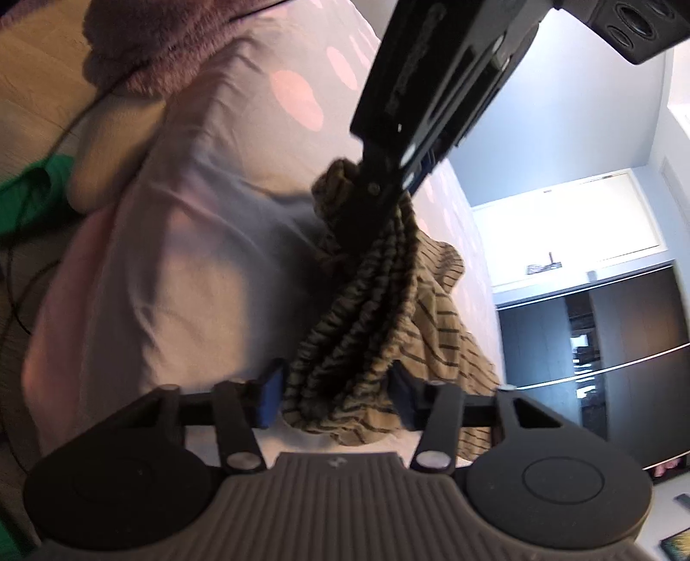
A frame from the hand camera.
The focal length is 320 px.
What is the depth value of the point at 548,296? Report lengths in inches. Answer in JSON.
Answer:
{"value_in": 86.7}
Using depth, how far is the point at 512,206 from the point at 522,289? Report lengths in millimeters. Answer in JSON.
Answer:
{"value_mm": 757}
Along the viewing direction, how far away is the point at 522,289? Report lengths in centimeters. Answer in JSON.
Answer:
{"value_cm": 229.2}
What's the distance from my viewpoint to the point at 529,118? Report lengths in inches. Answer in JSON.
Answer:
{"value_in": 66.2}
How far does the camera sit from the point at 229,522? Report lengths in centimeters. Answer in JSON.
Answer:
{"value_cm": 3.9}
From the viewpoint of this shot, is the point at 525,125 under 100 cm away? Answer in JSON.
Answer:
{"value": false}
